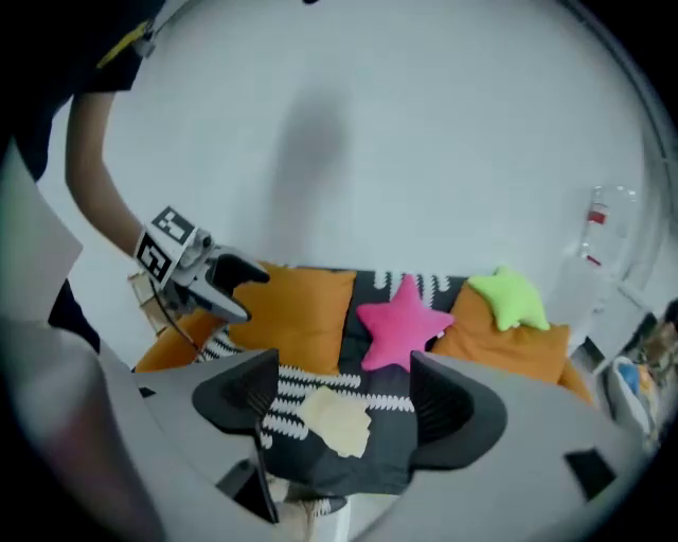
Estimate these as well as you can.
Q: Of the shorts at pixel <337, 418> and the surface at <410, 271>, which sits deeper in the scene?
A: The surface at <410, 271>
Q: I'd like the distance from the camera to the surface at <339, 309>.
A: 56.5cm
Q: What depth does the camera see the surface at <309, 210> at?
A: 60.9cm
